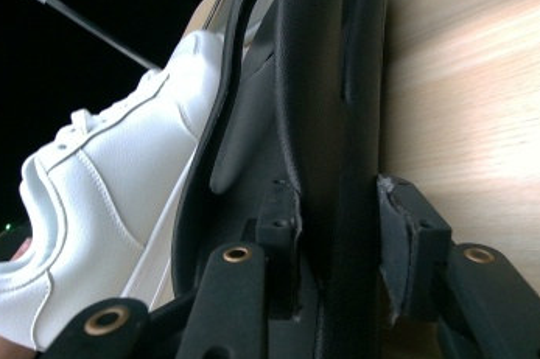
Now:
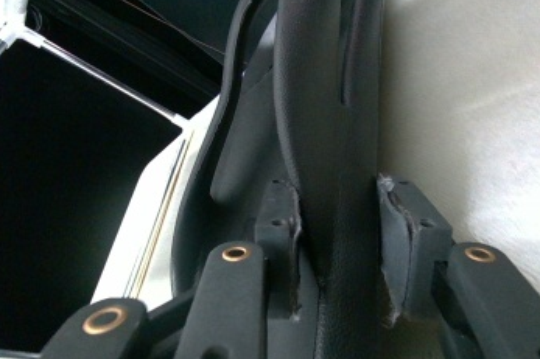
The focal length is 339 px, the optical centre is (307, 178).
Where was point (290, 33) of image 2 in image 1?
moved
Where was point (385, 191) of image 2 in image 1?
on the gripper
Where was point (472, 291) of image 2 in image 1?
on the gripper
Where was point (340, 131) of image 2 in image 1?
moved
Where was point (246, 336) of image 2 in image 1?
on the gripper
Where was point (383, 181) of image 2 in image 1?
on the gripper
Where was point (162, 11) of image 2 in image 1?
out of view
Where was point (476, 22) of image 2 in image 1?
out of view
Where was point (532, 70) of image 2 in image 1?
out of view
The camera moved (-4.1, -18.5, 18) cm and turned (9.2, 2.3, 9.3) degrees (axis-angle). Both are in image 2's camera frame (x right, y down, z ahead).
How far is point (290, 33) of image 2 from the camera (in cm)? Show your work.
Match in image 1: it moved, so can't triangulate
Depth ≈ 9.3 cm
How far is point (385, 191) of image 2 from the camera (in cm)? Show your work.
Match in image 1: it moves with the camera, so can't triangulate
Depth ≈ 9.1 cm
